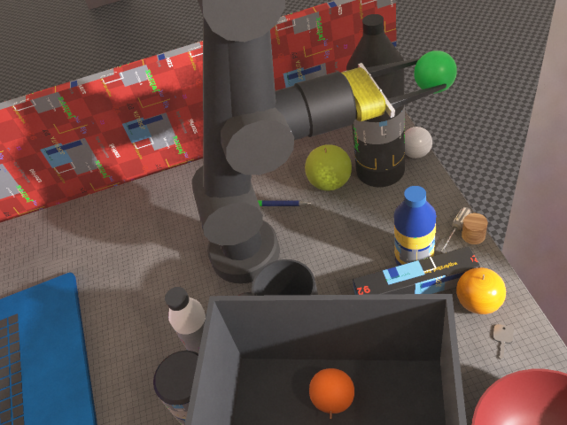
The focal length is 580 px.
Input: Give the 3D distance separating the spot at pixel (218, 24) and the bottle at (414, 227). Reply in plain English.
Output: I'd say 400 mm.
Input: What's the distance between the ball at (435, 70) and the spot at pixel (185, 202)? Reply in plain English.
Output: Approximately 527 mm.
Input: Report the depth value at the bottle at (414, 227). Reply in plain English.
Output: 826 mm or so.
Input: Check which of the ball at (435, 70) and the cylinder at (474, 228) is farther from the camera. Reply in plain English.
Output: Looks like the cylinder.
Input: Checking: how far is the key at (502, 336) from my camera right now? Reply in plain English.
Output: 818 mm, roughly.
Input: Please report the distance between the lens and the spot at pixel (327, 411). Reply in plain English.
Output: 760 mm, roughly.
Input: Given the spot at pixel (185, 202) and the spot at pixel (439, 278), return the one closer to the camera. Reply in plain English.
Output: The closer one is the spot at pixel (439, 278).
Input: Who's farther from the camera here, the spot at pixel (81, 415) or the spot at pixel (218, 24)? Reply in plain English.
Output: That would be the spot at pixel (81, 415).
